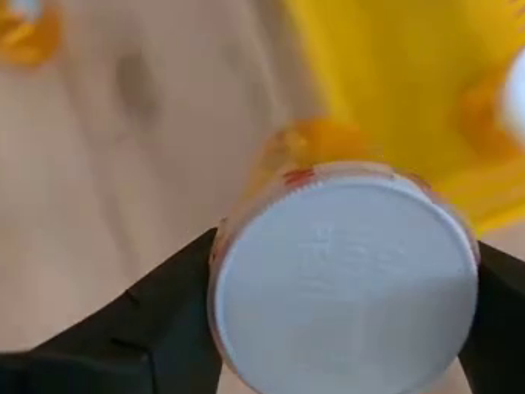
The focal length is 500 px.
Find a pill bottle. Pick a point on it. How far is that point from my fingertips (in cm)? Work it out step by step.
Where the fingertips would meet: at (343, 246), depth ≈ 10.9 cm
Pill bottle: at (343, 286), depth ≈ 8.1 cm
Ahead = object depth − fingertip depth = 8.1 − 10.9 = -2.8 cm
Right of the fingertips ≈ -0.3 cm
Down from the fingertips ≈ 0.2 cm
Total distance = √(ahead² + right² + down²) = √((-2.8)² + (-0.3)² + 0.2²) = 2.8 cm
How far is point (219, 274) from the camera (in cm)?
7.9
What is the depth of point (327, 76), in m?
0.18
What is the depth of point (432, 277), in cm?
8.2
